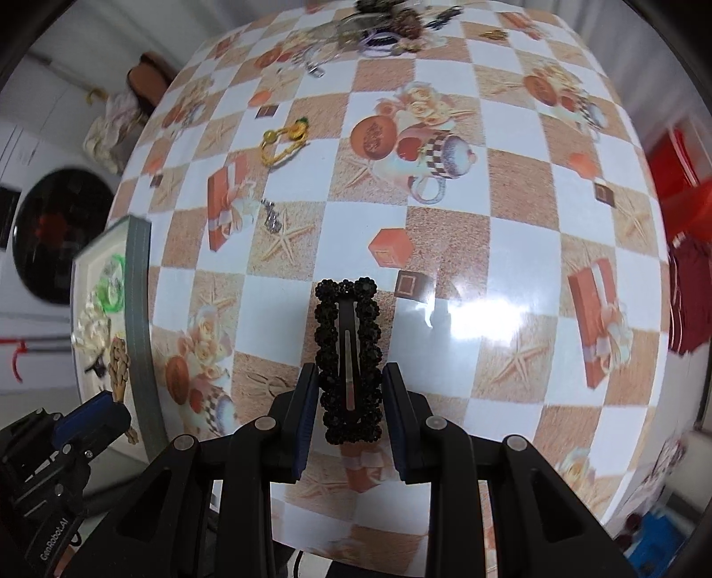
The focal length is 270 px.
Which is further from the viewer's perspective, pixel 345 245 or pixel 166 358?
pixel 166 358

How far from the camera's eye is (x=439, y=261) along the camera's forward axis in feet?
0.61

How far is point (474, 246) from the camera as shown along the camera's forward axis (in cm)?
18.0

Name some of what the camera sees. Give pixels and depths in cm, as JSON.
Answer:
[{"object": "black beaded hair clip", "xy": [348, 355], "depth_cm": 11.7}]

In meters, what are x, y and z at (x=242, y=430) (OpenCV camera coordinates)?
(-0.033, 0.039, 0.074)

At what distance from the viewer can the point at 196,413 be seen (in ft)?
0.74

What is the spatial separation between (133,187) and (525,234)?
0.49 m

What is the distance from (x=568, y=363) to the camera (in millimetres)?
153

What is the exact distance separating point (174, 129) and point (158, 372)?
34.0 cm

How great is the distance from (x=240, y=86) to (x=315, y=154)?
0.656 feet

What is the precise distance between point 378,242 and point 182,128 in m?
0.34

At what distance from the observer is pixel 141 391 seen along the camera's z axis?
0.721 ft

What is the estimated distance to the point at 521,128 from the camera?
0.17 m

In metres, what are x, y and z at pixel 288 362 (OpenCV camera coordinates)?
(-0.047, 0.046, 0.206)

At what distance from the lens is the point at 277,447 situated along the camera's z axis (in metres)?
0.07

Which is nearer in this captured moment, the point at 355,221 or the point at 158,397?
the point at 355,221

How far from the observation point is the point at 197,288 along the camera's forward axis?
0.24m

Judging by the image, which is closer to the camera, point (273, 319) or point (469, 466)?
point (469, 466)
